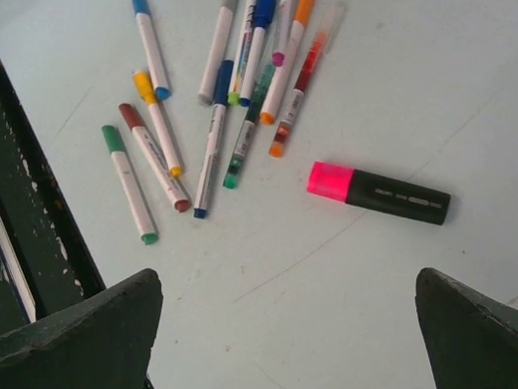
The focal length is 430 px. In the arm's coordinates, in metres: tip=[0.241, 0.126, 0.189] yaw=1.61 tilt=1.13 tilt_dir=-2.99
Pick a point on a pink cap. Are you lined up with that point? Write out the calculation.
Pink cap: at (330, 177)
Spot straight below the gripper: (349, 304)
Error right in the picture ≈ -0.008 m
Error up in the picture ≈ 0.094 m
Picture right, in the arm's axes = (cos(yaw), sin(yaw)) = (cos(1.61), sin(1.61)) = (-0.039, 0.999)
Picture up, in the arm's axes = (-sin(yaw), cos(yaw)) = (-0.999, -0.039)
Move = error right × picture right + error up × picture up = -0.008 × (-0.039, 0.999) + 0.094 × (-0.999, -0.039) = (-0.094, -0.012) m
Goal = tip + move = (0.241, 0.126) + (-0.094, -0.012) = (0.147, 0.114) m
Length of the move = √((-0.094)² + (-0.012)²) = 0.095 m
Lined up (within 0.02 m)? 0.095 ≥ 0.02, so no
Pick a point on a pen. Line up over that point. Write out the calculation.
Pen: at (221, 87)
Spot straight below the gripper: (349, 304)
Error right in the picture ≈ -0.101 m
Error up in the picture ≈ 0.187 m
Picture right, in the arm's axes = (cos(yaw), sin(yaw)) = (cos(1.61), sin(1.61)) = (-0.039, 0.999)
Picture up, in the arm's axes = (-sin(yaw), cos(yaw)) = (-0.999, -0.039)
Move = error right × picture right + error up × picture up = -0.101 × (-0.039, 0.999) + 0.187 × (-0.999, -0.039) = (-0.183, -0.108) m
Goal = tip + move = (0.241, 0.126) + (-0.183, -0.108) = (0.058, 0.018) m
Length of the move = √((-0.183)² + (-0.108)²) = 0.212 m
Lined up to begin with (within 0.02 m)? 0.212 ≥ 0.02, so no
